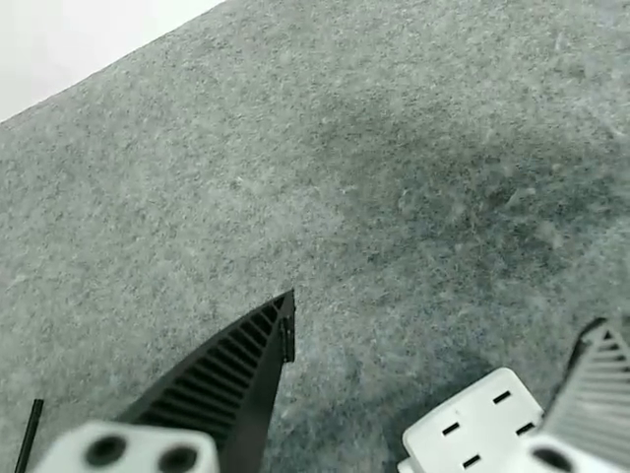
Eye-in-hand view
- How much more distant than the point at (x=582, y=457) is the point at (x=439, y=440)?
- Close to 0.096 m.
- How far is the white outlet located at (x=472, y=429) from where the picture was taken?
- Approximately 0.160 m.
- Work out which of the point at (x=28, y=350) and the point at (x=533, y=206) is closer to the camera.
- Looks like the point at (x=533, y=206).
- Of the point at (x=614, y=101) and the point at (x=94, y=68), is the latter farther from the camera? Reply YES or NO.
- YES
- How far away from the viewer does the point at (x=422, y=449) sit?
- Looks like 0.163 m.
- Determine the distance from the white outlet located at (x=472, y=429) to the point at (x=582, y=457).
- The distance is about 0.102 m.
